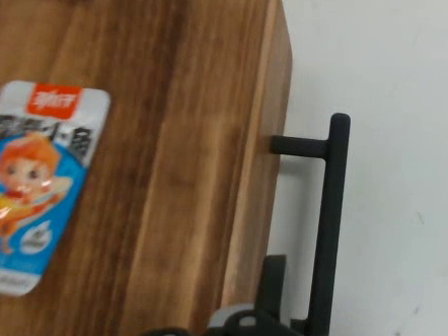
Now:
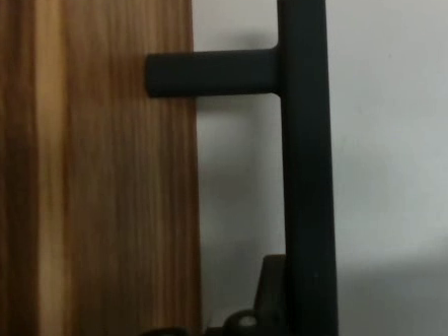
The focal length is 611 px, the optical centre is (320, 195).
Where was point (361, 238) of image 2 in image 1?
[349, 242]
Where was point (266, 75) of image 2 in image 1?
[320, 150]
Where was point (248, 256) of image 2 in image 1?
[291, 244]
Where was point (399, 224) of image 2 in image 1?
[369, 238]
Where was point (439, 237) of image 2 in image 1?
[388, 247]
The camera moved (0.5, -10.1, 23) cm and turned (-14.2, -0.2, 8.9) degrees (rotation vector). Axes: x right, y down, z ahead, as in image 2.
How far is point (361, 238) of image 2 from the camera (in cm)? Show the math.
Same point in image 1: (349, 242)
Lens distortion: small
Without the rotation = (349, 242) rotated by (14.2, 0.2, -8.9) degrees = (347, 85)
Shift in y = 85 - 238 = -153 px
Pixels from centre = 85 - 195 = -110 px
Depth = (focal length * move down - pixels from centre * move ahead) / shift = (611 * (-10.1) - (-110) * 23) / (-153) = (-6171.1 - (-2530)) / (-153) = -3641.1 / (-153) = 23.8 cm
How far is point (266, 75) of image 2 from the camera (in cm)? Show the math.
Same point in image 1: (320, 150)
Lens distortion: small
Without the rotation = (320, 150) rotated by (14.2, 0.2, -8.9) degrees = (303, -7)
Shift in y = -7 - 75 = -82 px
Pixels from centre = -7 - 195 = -202 px
Depth = (focal length * move down - pixels from centre * move ahead) / shift = (611 * (-10.1) - (-202) * 23) / (-82) = (-6171.1 - (-4646)) / (-82) = -1525.1 / (-82) = 18.6 cm
